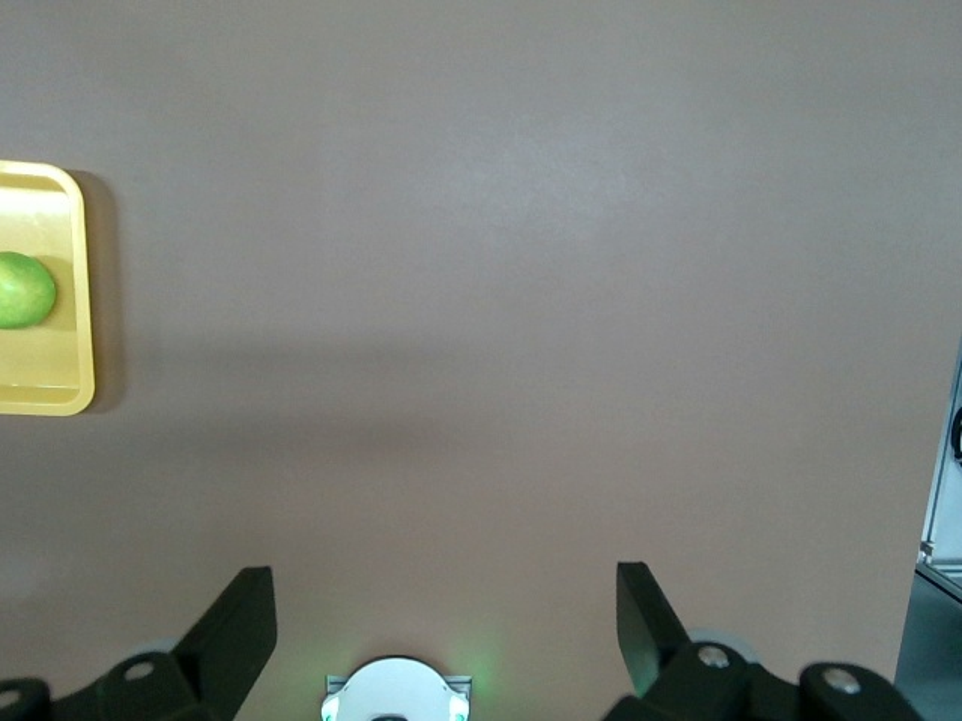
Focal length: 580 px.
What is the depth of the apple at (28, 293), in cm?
59.7
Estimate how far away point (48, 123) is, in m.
0.600
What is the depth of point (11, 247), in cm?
61.7
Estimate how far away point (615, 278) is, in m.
0.665
